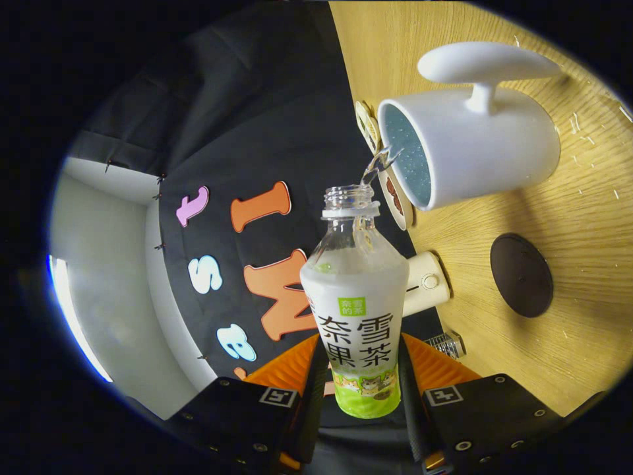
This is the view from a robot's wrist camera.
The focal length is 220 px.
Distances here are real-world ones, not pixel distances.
For the log: distance between the spot at pixel x=209, y=202 and the spot at pixel x=192, y=218? No need to be exact. Answer in a sentence. That's roughly 156 millimeters.
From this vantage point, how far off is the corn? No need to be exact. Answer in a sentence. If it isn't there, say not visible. not visible
Does this frame include the white cup? yes
Which is the more faraway one, the spot at pixel x=213, y=239 or the spot at pixel x=366, y=262? Answer in a sentence. My answer is the spot at pixel x=213, y=239.
Quick one: depth of the juice bottle? No need to be exact. Answer in a sentence. If it isn't there, say not visible. The depth is 95 millimeters.
